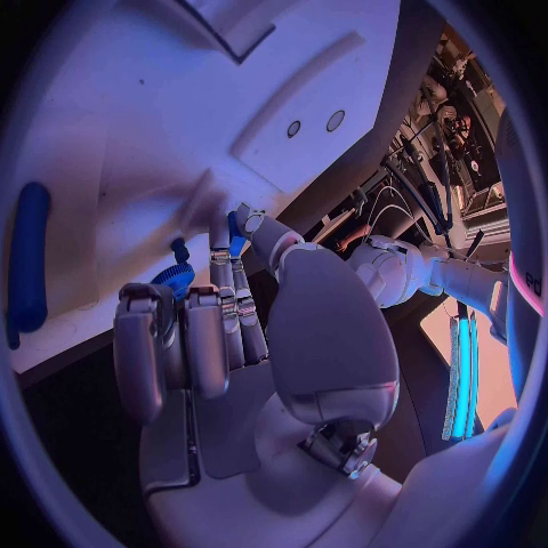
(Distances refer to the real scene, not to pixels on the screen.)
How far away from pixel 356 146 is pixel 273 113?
0.223m

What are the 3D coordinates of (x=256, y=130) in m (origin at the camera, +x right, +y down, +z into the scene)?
(-0.008, -0.074, 0.084)

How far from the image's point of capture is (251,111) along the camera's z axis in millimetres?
75

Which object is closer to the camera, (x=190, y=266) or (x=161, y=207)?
(x=161, y=207)

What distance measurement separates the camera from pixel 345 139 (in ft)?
0.501

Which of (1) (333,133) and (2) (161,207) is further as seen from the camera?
(1) (333,133)

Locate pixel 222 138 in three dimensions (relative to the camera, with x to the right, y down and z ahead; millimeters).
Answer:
(-30, -68, 80)

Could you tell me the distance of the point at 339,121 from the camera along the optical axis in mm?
113

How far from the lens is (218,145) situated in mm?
83

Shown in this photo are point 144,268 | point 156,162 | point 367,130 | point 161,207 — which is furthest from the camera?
point 367,130

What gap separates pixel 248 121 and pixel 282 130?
1.04 inches

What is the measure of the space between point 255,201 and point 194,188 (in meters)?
0.069

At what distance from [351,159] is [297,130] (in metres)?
0.214

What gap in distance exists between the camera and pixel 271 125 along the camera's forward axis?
3.29 inches

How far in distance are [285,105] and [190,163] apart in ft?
0.220

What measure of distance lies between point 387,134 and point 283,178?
30.3cm

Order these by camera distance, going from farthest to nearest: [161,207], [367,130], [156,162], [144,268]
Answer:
1. [367,130]
2. [144,268]
3. [161,207]
4. [156,162]

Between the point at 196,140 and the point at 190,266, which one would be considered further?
the point at 190,266

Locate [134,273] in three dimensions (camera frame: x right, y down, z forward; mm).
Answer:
(-129, 0, 114)

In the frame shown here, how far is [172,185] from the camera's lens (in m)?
0.083

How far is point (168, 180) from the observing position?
0.254 feet

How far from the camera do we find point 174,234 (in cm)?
12.1

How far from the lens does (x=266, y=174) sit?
125 millimetres
